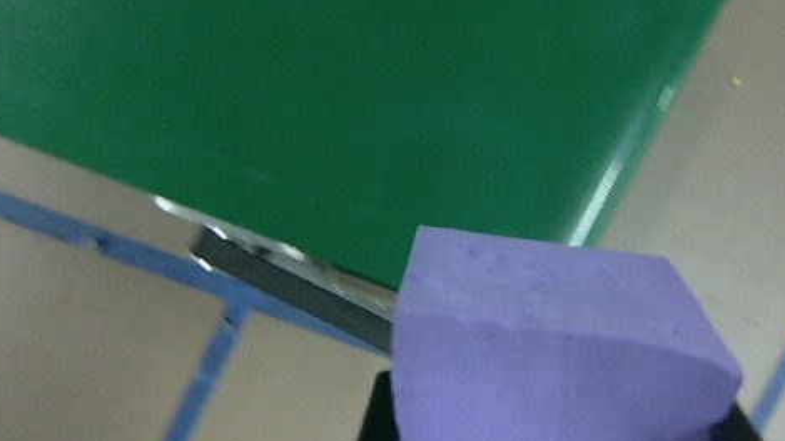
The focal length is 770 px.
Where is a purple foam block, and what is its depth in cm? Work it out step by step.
Position in the image: (567, 376)
Opposite edges: (393, 379), (740, 379)
Apparent span = 740 - 393 = 347 px
Actual span ≈ 5.8 cm
Distance = focal length × actual span / apparent span = 770 × 5.8 / 347 = 12.9 cm
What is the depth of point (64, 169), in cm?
28.8
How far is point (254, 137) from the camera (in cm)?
22.1
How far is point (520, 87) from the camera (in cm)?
22.8
